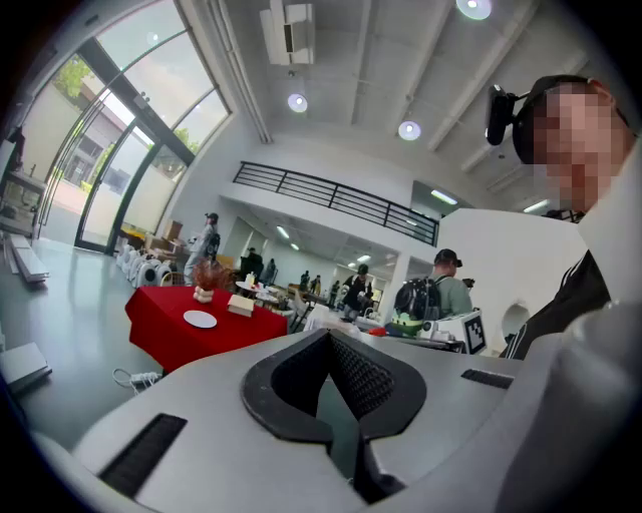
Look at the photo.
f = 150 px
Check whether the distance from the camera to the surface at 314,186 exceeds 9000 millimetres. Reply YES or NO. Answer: NO
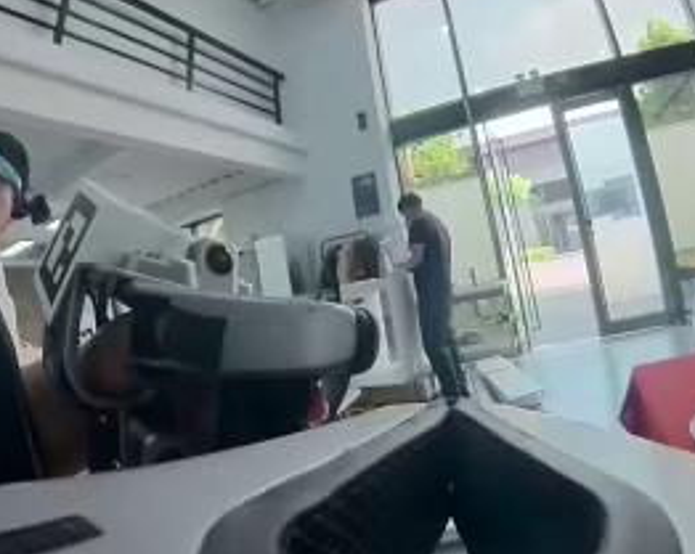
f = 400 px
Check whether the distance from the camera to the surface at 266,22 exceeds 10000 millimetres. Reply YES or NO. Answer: NO
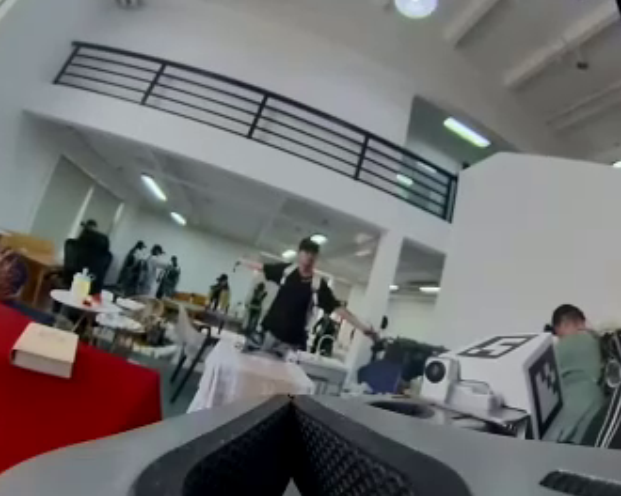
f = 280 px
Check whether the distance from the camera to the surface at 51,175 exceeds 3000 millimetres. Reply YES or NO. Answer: YES
